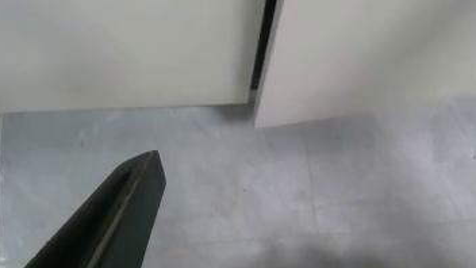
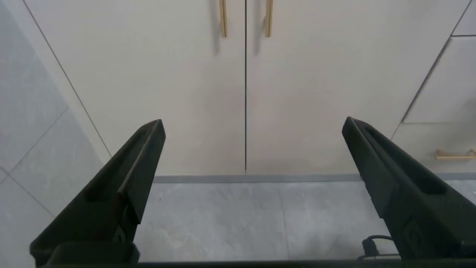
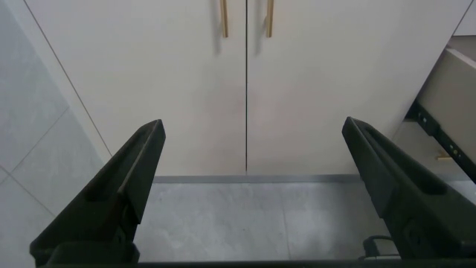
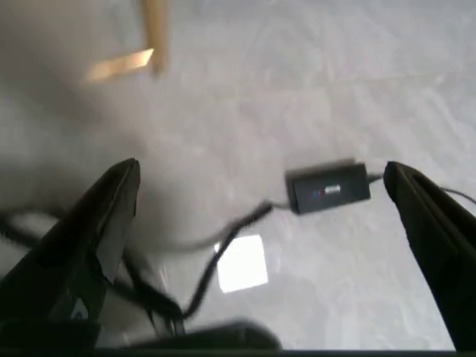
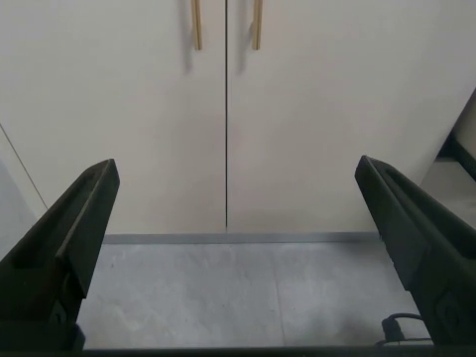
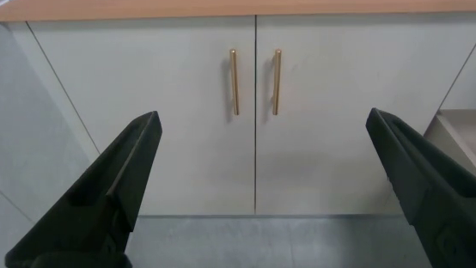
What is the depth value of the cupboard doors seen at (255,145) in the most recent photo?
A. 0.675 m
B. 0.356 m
A

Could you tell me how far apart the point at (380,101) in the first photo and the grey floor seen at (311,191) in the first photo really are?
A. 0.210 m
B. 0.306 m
A

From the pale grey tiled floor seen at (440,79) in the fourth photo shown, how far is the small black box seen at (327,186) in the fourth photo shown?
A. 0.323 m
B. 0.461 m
B

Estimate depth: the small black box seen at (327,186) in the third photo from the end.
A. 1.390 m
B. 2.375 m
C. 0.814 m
C

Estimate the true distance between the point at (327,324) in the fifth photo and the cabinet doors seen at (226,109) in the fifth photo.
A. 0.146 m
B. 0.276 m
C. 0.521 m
C

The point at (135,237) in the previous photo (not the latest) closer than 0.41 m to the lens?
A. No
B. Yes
A

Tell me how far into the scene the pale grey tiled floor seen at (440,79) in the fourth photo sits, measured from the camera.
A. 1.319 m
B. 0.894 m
B

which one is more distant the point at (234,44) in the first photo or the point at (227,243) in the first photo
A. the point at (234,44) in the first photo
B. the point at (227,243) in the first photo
B

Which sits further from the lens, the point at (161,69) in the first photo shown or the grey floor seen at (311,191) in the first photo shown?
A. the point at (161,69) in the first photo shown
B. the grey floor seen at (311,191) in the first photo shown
B

